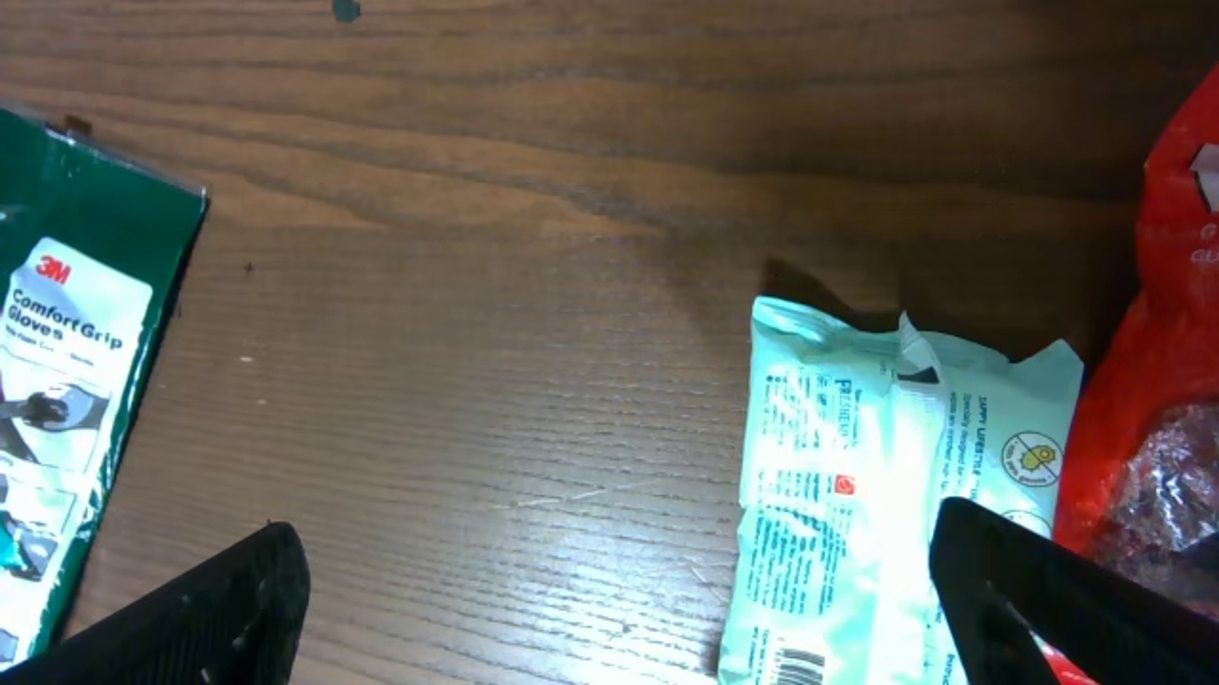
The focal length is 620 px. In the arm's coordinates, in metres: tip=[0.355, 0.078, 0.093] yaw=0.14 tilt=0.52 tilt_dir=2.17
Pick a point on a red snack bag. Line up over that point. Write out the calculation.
Red snack bag: pixel (1136, 522)
Where the gripper would land: (686, 462)
Error right in the picture ≈ 0.111 m
Error up in the picture ≈ -0.007 m
Picture right, in the arm's axes = (cos(yaw), sin(yaw)) = (cos(0.14), sin(0.14)) = (0.990, 0.140)
Picture up, in the arm's axes = (-sin(yaw), cos(yaw)) = (-0.140, 0.990)
Move = error right × picture right + error up × picture up = 0.111 × (0.990, 0.140) + (-0.007) × (-0.140, 0.990) = (0.111, 0.009) m
Goal = tip + move = (0.355, 0.078) + (0.111, 0.009) = (0.466, 0.087) m
Distance to move = √(0.111² + 0.009²) = 0.111 m
Lined up before moving (within 0.02 m)? 0.111 ≥ 0.02, so no
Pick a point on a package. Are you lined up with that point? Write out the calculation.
Package: pixel (99, 221)
Where the gripper would land: (686, 462)
Error right in the picture ≈ -0.233 m
Error up in the picture ≈ 0.087 m
Picture right, in the arm's axes = (cos(yaw), sin(yaw)) = (cos(0.14), sin(0.14)) = (0.990, 0.140)
Picture up, in the arm's axes = (-sin(yaw), cos(yaw)) = (-0.140, 0.990)
Move = error right × picture right + error up × picture up = -0.233 × (0.990, 0.140) + 0.087 × (-0.140, 0.990) = (-0.243, 0.054) m
Goal = tip + move = (0.355, 0.078) + (-0.243, 0.054) = (0.112, 0.132) m
Distance to move = √((-0.243)² + 0.054²) = 0.249 m
Lined up (within 0.02 m)? 0.249 ≥ 0.02, so no
